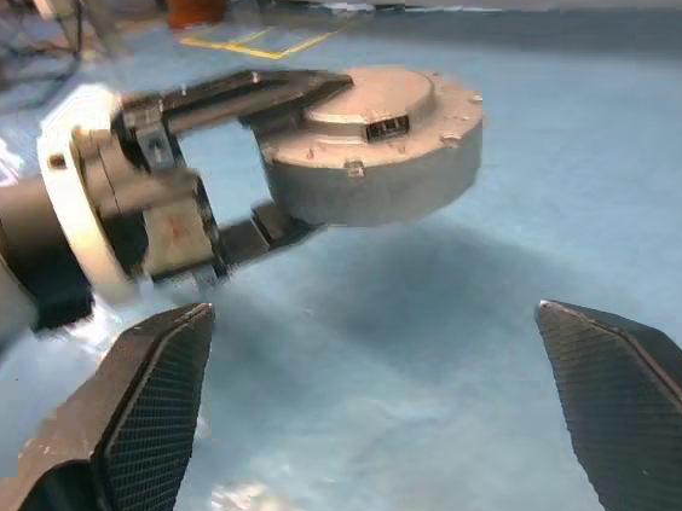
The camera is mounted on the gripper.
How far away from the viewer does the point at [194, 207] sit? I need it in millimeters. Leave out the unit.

151

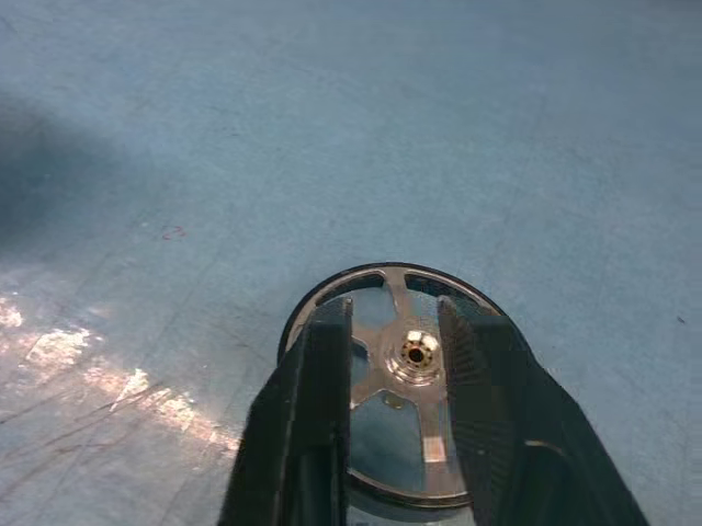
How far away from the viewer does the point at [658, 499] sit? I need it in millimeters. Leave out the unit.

155

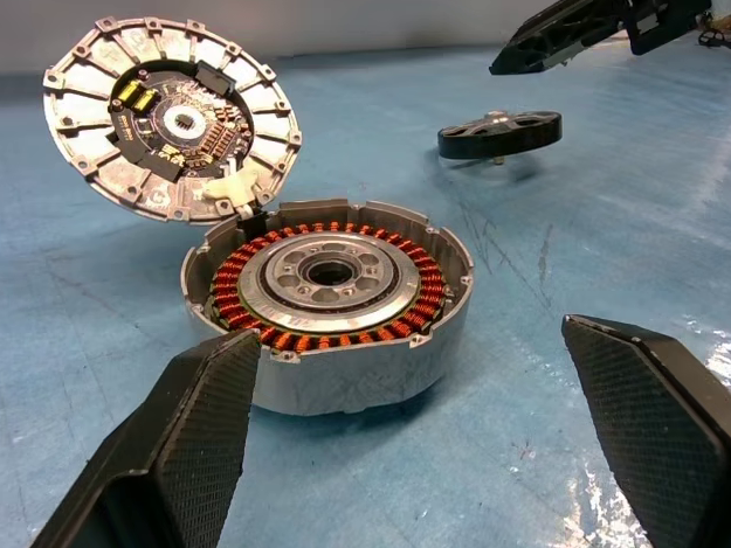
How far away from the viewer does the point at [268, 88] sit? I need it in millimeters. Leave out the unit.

196

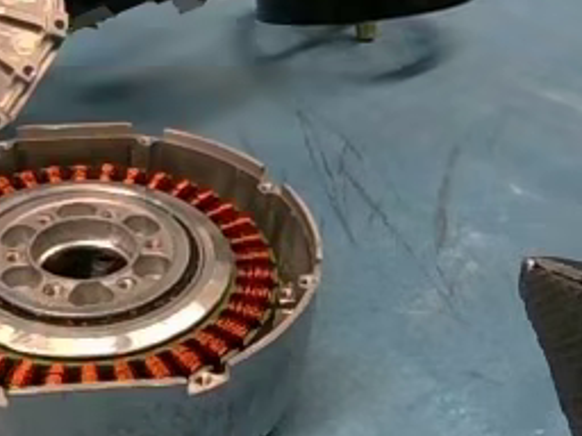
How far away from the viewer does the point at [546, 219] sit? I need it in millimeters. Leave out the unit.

275

